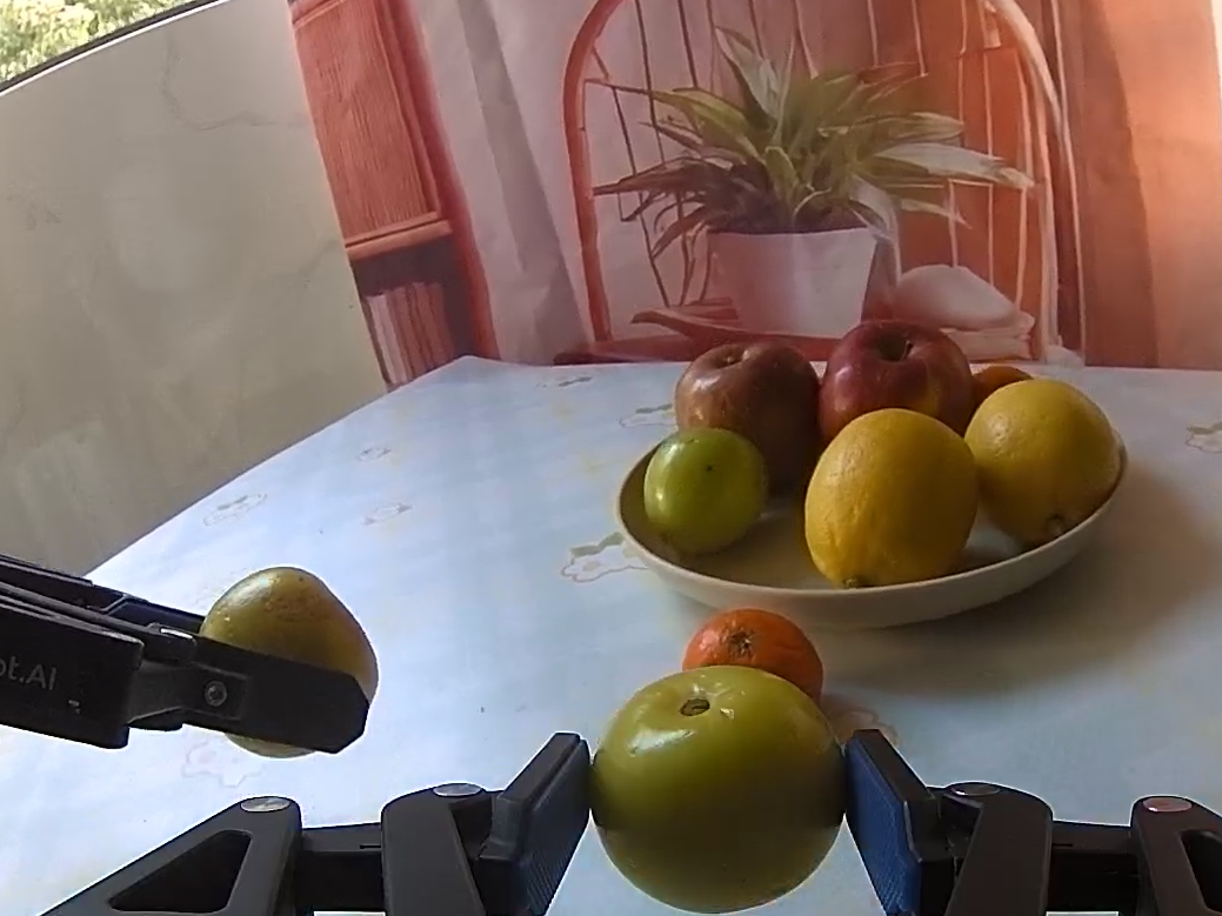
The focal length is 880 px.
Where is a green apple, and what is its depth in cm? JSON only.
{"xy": [715, 789], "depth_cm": 12.5}
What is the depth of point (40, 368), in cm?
86.4
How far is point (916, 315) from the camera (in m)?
0.620
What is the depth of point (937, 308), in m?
0.610
